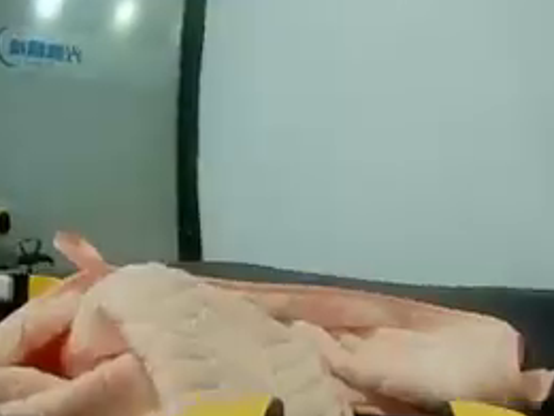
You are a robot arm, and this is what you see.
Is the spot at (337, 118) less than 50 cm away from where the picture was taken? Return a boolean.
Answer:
false
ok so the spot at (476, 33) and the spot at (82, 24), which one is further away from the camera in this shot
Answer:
the spot at (82, 24)
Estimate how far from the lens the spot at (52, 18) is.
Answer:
98 cm
